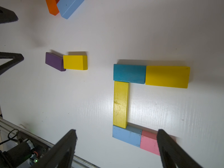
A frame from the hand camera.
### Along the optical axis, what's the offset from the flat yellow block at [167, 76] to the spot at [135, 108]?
44 mm

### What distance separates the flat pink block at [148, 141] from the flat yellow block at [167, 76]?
115 mm

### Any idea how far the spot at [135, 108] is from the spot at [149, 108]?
25 mm

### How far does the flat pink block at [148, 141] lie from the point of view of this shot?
172 mm

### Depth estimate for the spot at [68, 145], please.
85 mm

